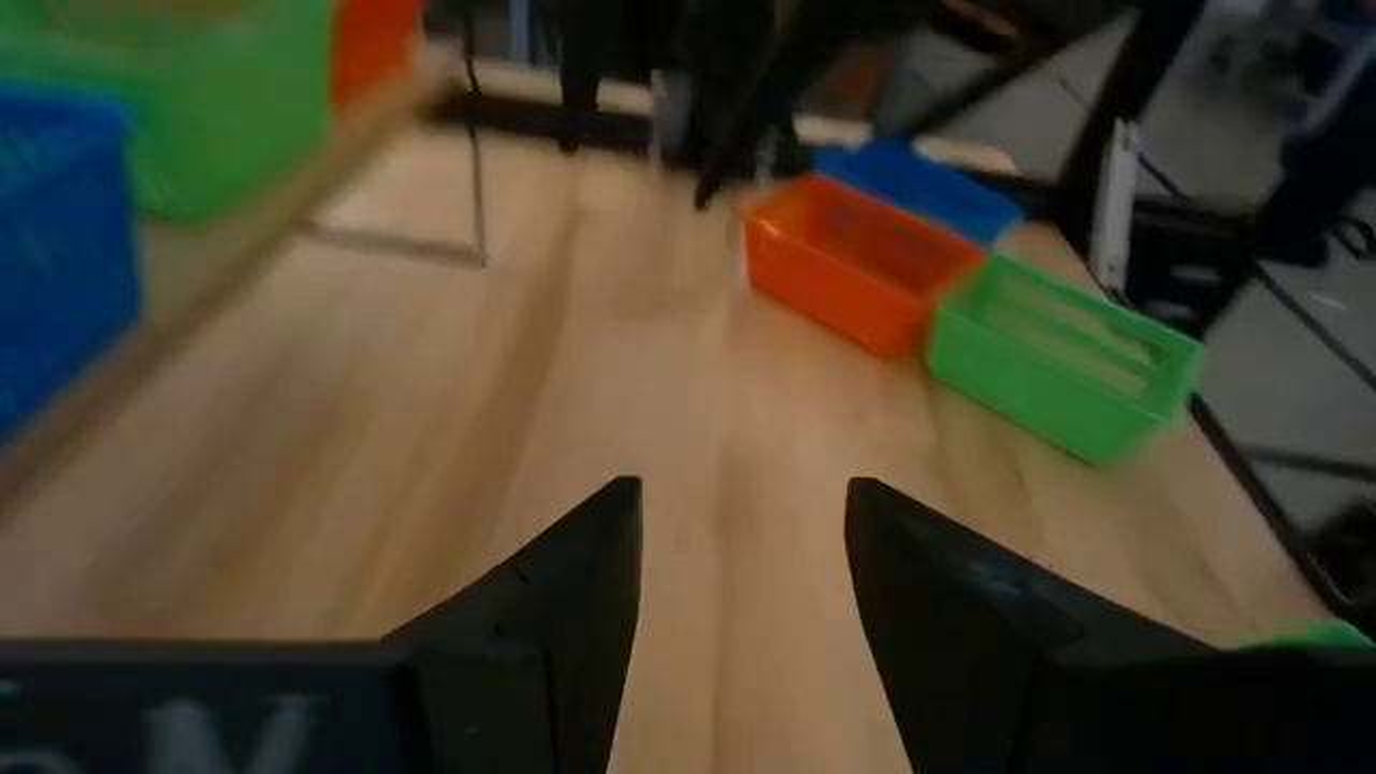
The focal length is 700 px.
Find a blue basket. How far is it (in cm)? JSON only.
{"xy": [69, 276], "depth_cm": 17.5}
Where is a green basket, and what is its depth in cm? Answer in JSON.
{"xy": [1011, 364], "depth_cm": 44.8}
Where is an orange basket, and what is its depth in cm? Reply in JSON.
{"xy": [856, 278], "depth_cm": 47.2}
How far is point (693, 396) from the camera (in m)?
0.443
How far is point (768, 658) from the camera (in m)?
0.317
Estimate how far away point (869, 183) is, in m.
0.658
